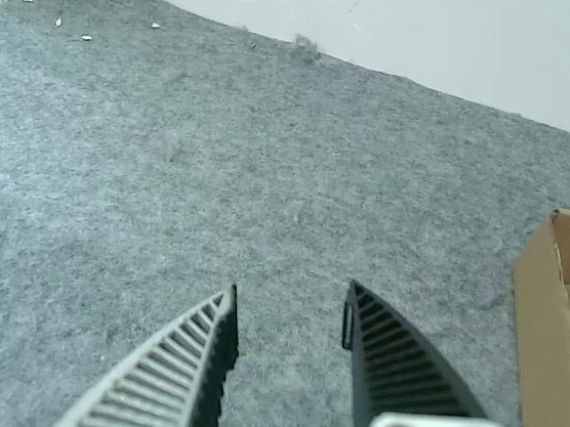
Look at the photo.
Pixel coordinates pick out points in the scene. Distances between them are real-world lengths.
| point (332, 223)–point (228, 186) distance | 0.078 meters |
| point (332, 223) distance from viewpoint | 0.311 meters |
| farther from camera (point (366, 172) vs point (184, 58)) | Point (184, 58) |
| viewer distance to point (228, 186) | 0.326 meters |
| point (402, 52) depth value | 0.447 meters |
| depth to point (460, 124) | 0.414 meters |
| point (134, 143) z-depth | 0.350 meters |
